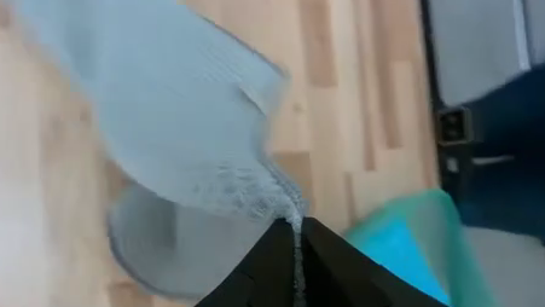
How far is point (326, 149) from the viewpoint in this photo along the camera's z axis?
452mm

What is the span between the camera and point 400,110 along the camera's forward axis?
0.503 metres

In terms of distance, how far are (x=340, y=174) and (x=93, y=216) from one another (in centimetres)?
26.5

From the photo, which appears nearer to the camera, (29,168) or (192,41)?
(29,168)

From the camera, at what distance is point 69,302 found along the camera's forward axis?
1.075 feet

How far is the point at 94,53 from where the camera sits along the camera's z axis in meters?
0.363

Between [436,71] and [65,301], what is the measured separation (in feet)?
1.684

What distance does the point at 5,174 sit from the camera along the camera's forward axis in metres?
0.322

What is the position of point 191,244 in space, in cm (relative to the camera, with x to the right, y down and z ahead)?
(-7.9, 8.9, 37.6)

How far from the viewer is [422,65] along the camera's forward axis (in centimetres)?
52.9

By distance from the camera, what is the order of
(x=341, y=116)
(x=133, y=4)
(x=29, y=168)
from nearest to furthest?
(x=29, y=168), (x=133, y=4), (x=341, y=116)

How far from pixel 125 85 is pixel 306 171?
20.8 centimetres

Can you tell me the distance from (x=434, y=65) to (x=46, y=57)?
0.465 m

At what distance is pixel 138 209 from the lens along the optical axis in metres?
0.362

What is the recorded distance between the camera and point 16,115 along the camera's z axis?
332 mm

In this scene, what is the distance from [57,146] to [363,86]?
0.343 m

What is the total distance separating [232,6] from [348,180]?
23.4cm

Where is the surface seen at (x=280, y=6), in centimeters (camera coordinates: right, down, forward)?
(0.9, -16.7, 45.3)

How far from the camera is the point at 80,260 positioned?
33.6cm

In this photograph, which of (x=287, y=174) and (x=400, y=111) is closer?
(x=287, y=174)

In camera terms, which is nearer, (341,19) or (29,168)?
(29,168)

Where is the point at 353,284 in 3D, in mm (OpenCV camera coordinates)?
(14, 23, 67)

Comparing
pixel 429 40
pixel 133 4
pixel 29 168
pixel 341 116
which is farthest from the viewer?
pixel 429 40
